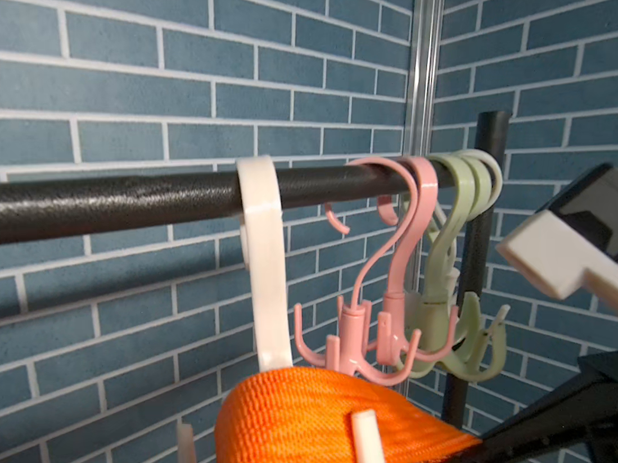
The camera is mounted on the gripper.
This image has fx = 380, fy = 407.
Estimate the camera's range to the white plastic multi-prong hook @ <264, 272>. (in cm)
14 cm.

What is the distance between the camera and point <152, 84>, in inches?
14 in.

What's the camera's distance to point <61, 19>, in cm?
29 cm.

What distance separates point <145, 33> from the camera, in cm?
35 cm.

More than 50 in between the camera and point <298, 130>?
No.

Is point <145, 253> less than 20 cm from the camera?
No.

